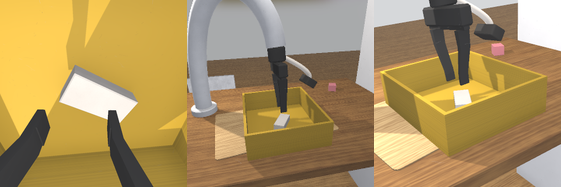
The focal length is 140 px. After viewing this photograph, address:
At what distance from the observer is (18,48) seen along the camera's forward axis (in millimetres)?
113

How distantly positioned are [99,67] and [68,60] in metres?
0.03

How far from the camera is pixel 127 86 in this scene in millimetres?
142

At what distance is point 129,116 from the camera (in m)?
0.17

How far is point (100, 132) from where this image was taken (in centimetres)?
18.0

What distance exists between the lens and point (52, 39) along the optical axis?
111 millimetres

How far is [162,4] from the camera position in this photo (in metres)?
0.10

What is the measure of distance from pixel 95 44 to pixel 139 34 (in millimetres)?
38

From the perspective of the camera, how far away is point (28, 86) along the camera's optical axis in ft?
0.44

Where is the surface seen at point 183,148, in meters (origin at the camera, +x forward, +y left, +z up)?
(0.188, -0.124, -0.076)

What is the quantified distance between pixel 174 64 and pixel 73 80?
0.328ft

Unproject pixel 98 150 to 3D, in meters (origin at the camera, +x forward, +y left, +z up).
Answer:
(0.201, -0.007, -0.083)

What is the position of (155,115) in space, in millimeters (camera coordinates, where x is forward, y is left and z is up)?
(170, -77, -27)

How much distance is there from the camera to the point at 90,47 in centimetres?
11.7

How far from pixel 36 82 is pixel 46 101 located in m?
0.02

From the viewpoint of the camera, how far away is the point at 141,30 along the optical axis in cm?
11.2
